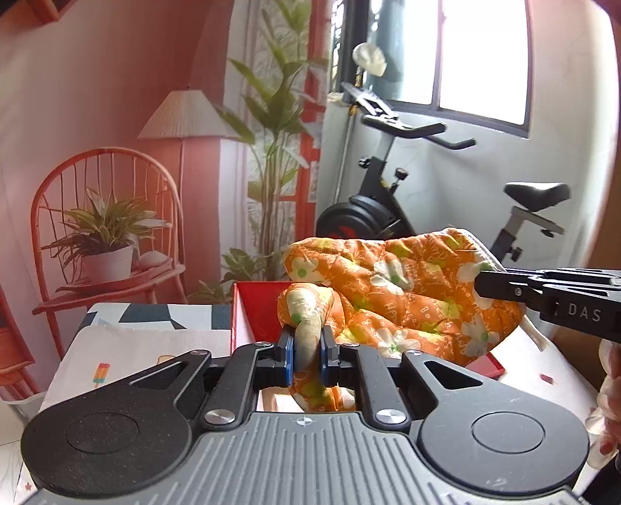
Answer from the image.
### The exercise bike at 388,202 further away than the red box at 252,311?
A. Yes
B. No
A

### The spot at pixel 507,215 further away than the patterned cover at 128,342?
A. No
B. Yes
B

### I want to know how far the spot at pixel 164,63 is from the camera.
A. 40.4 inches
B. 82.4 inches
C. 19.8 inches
C

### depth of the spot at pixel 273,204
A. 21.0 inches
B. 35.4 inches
B

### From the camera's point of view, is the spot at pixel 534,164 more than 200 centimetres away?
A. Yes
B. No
B

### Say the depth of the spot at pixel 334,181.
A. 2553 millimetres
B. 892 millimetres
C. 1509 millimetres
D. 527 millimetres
C

